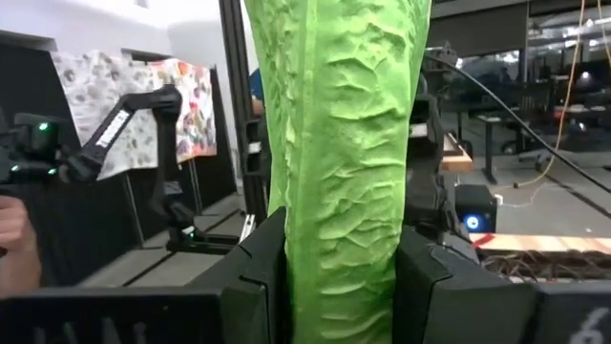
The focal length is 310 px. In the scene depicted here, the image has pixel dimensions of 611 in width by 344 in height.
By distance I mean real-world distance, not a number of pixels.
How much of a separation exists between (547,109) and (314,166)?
4296 millimetres

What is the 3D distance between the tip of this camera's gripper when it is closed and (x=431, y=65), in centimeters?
50.3

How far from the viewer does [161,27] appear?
384.1 centimetres

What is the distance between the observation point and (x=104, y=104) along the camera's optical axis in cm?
260.4

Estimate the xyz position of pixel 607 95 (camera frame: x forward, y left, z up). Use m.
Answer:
(3.286, -3.247, 0.785)

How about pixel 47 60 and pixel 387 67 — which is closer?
pixel 387 67

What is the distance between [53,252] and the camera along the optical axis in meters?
2.158

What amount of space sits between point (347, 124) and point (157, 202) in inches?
32.13

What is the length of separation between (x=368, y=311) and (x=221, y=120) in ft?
13.100

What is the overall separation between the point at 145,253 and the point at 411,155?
9.984 ft

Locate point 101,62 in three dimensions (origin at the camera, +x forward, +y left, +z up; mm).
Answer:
(2640, 1731, 911)

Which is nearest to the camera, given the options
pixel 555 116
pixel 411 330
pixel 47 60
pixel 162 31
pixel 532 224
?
pixel 411 330

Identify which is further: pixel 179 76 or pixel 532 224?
pixel 179 76

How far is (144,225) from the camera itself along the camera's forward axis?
9.640 ft

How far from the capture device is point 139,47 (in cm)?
351.1

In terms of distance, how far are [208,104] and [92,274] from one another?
2.180 metres

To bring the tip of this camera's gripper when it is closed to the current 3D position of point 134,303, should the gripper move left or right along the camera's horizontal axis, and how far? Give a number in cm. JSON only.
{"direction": "left", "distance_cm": 2.9}

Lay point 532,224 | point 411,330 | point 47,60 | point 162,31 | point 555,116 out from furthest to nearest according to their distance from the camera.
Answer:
point 162,31, point 555,116, point 532,224, point 47,60, point 411,330

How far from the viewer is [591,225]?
7.677 ft

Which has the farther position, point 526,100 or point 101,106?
point 526,100

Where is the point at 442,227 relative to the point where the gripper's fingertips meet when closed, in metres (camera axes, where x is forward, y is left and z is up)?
(0.465, -0.247, -0.091)

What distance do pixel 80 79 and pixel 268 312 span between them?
119.17 inches

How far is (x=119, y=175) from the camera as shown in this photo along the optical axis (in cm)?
270.7

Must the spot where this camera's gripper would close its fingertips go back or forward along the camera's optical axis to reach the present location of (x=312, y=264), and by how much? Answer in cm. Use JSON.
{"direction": "back", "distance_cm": 3.5}

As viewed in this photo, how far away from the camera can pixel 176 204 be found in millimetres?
792

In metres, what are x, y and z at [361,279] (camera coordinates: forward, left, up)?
(0.074, -0.014, -0.027)

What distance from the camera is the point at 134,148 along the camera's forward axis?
2.845 metres
